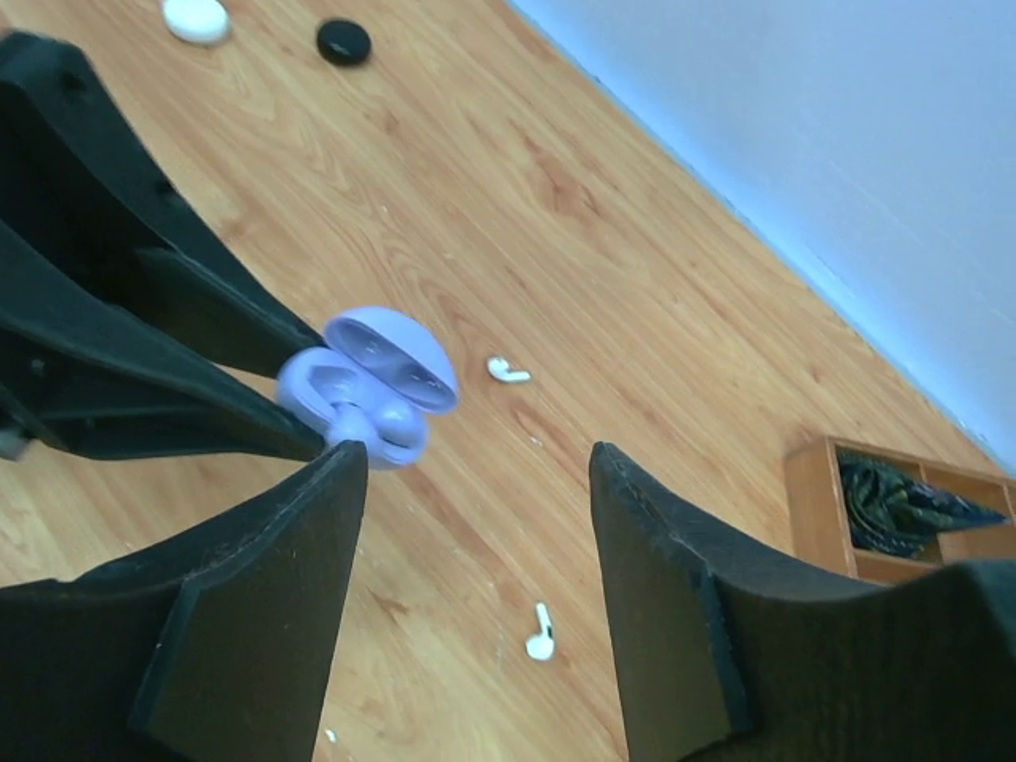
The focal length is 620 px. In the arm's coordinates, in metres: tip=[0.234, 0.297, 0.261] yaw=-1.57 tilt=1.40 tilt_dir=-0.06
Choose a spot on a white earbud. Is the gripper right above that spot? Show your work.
White earbud: pixel (499, 365)
Going straight down, the gripper lands at: (359, 615)
Error right in the picture ≈ 0.079 m
Error up in the picture ≈ 0.175 m
Picture right, in the arm's axes = (cos(yaw), sin(yaw)) = (cos(-1.57), sin(-1.57)) = (0.001, -1.000)
Picture up, in the arm's axes = (-sin(yaw), cos(yaw)) = (1.000, 0.001)
Move = error right · picture right + error up · picture up = 0.079 · (0.001, -1.000) + 0.175 · (1.000, 0.001) = (0.175, -0.079) m
Target = tip + move = (0.234, 0.297) + (0.175, -0.079) = (0.409, 0.218) m
Length of the move = √(0.175² + (-0.079)²) = 0.192 m
Lined up (within 0.02 m)? 0.192 ≥ 0.02, so no
